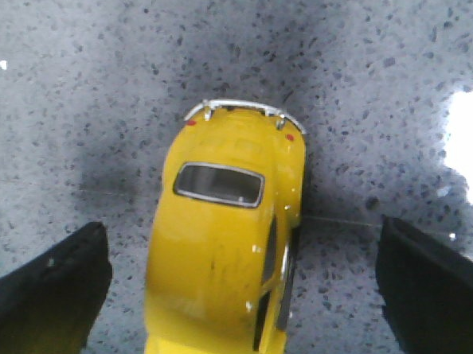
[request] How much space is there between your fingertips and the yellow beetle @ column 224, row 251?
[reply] I estimate 0.8 in.
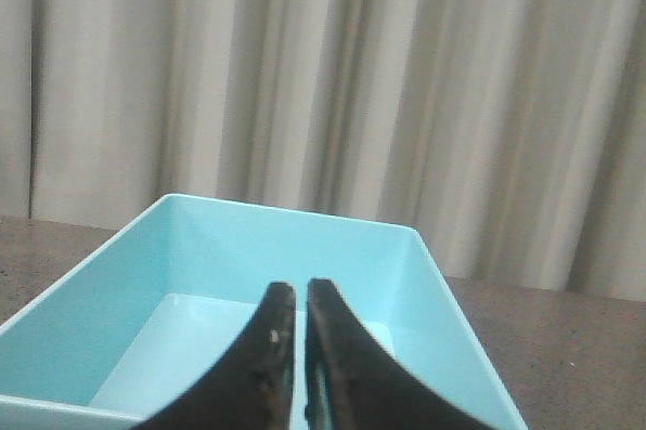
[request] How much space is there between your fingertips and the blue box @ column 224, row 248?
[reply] I estimate 15.6 in.
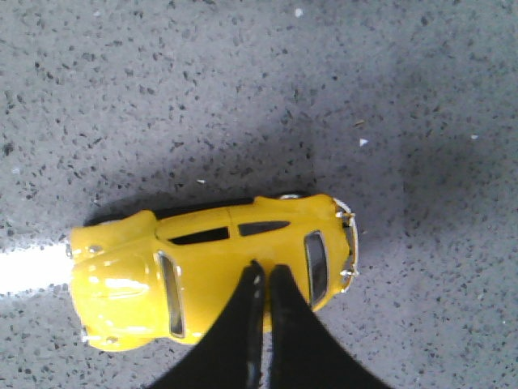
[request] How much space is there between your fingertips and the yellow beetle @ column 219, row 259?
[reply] I estimate 0.7 in.
